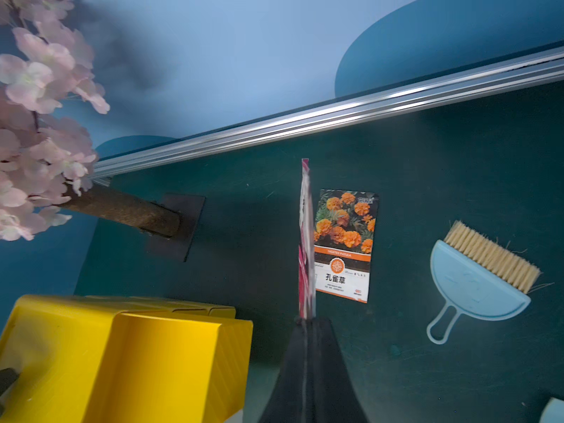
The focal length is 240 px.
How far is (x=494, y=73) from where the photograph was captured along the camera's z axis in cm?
34.0

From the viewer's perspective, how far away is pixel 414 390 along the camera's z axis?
317mm

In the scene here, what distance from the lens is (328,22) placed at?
1.083ft

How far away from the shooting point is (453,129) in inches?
15.49

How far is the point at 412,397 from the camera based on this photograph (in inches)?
12.44

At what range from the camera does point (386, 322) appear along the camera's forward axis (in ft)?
1.163

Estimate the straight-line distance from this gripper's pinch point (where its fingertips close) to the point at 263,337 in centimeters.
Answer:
37.5

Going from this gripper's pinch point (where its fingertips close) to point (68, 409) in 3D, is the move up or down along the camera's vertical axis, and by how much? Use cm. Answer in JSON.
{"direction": "down", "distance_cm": 14.3}

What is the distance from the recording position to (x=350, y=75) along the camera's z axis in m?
0.404

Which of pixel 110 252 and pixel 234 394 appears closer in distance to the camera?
pixel 234 394

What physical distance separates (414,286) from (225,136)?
484 millimetres

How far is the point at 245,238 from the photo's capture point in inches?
20.27

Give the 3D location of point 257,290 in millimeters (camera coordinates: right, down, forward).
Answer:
(-44, 140, 465)

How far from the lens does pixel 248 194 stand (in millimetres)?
548

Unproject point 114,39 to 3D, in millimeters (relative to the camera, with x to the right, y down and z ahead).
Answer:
(-258, -249, 380)

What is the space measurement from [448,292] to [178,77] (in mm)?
554

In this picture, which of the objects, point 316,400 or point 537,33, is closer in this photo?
point 316,400

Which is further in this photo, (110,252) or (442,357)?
(110,252)

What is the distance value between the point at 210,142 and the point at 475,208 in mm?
554

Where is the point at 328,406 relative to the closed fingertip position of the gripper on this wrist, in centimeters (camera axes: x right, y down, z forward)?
(-0.2, -0.2, -3.6)

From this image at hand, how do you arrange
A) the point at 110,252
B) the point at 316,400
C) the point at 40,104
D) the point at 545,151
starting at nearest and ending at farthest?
the point at 316,400 < the point at 40,104 < the point at 545,151 < the point at 110,252

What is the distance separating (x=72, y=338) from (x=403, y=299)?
0.430 metres

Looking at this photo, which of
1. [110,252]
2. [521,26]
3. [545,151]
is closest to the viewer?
[521,26]

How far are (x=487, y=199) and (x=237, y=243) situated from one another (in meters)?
0.456

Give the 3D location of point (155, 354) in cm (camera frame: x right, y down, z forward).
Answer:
(-15.1, 16.0, 30.7)

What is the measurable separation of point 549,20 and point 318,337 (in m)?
0.498

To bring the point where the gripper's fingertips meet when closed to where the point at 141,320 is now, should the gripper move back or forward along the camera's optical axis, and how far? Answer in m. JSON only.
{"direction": "forward", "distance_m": 0.218}
